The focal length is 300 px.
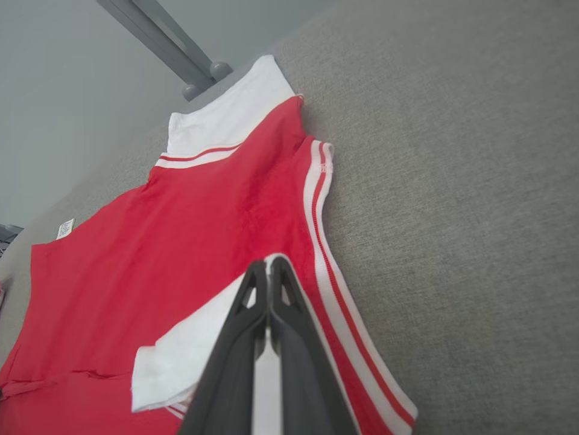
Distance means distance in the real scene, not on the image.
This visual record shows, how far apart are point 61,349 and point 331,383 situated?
0.317m

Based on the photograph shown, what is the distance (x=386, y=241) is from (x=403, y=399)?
7.1cm

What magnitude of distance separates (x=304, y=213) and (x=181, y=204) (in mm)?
119

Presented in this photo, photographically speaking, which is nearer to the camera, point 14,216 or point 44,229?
point 44,229

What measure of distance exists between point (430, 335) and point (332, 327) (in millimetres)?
42

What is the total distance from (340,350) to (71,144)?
823mm

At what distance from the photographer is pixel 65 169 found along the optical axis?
2.515 ft

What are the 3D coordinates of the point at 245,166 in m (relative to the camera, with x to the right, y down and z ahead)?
(-0.030, -0.034, 0.201)

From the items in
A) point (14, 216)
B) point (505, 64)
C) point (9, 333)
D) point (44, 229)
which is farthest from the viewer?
point (14, 216)

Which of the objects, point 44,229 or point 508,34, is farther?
point 44,229

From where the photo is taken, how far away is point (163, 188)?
25.8 cm

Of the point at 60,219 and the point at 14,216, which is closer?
the point at 60,219

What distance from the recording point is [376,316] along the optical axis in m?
0.141

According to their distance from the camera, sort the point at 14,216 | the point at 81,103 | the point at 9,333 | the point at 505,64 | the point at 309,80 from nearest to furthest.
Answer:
the point at 505,64, the point at 309,80, the point at 9,333, the point at 81,103, the point at 14,216

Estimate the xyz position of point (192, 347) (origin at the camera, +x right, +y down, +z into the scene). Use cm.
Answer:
(-5.3, 7.1, 15.5)

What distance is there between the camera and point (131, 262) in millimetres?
242

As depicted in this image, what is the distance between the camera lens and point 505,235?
0.131m

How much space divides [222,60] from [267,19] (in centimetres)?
11.3

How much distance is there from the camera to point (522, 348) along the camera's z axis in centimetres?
11.4

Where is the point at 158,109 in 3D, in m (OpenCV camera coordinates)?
(-0.285, -0.233, 0.643)

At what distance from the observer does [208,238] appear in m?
0.206

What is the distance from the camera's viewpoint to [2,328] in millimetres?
373

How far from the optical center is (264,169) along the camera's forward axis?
19.5cm
